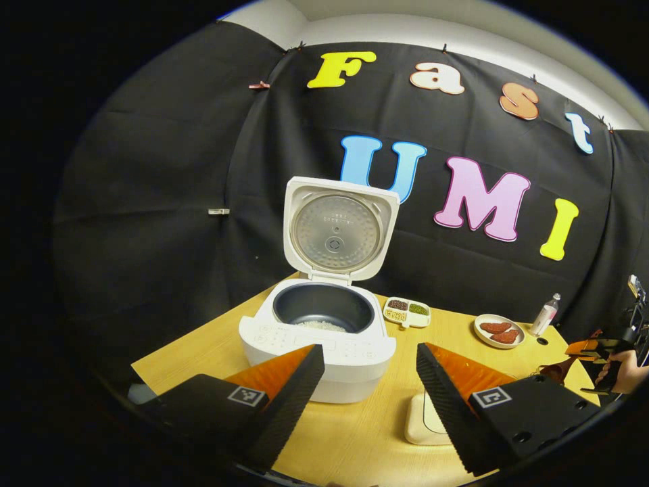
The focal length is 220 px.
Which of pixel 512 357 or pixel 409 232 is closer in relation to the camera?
pixel 512 357

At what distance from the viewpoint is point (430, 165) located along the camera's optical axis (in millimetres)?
658

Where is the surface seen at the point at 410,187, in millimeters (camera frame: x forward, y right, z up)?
(705, 300, 234)

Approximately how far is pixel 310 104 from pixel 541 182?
40.02 inches

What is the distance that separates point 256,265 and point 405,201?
2.411 feet

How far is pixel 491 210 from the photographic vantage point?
0.597 metres

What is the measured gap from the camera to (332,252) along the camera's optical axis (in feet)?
1.614

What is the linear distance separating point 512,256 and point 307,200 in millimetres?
756

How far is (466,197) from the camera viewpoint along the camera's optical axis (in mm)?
630

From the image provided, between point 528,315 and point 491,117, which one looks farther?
point 528,315

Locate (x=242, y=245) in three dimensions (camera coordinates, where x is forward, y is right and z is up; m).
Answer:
(0.966, -0.388, -0.010)

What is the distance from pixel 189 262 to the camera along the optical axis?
2.649 feet

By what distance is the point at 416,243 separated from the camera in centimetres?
74.0

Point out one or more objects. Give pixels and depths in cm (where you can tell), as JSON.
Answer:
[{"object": "cream-coloured container", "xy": [422, 423]}, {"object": "white rice cooker", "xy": [351, 372], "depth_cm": 23.0}]

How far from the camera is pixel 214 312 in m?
0.953

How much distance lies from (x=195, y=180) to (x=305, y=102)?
0.593m

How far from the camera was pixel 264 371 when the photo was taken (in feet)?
0.333

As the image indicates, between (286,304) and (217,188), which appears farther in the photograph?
(217,188)
